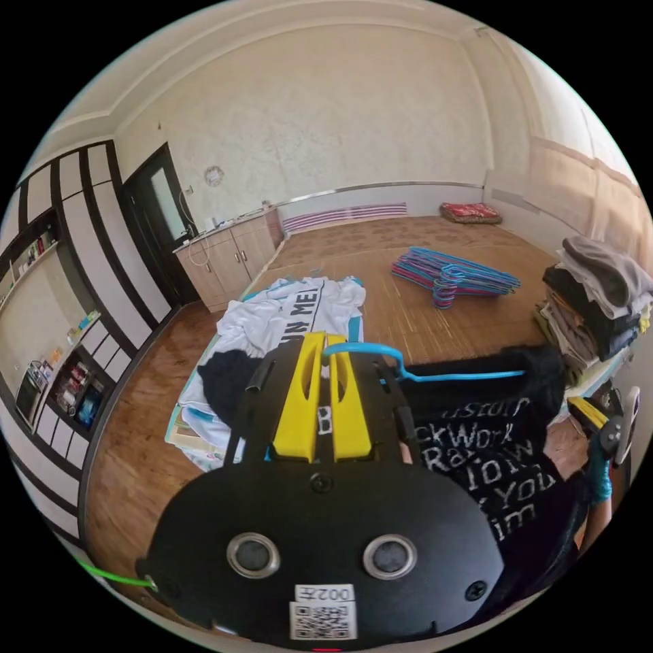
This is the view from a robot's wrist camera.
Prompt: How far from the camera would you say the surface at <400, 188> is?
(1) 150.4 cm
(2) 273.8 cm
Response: (1) 150.4 cm

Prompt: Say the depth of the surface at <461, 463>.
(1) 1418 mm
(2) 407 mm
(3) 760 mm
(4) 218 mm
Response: (4) 218 mm

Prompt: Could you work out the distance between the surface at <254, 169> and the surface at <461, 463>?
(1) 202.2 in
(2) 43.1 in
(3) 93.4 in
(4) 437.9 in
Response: (3) 93.4 in

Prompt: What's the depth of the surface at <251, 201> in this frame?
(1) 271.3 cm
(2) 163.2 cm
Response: (2) 163.2 cm

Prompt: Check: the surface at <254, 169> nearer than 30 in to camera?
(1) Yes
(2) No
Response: (2) No

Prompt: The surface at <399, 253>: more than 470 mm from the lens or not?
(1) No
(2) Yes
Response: (2) Yes

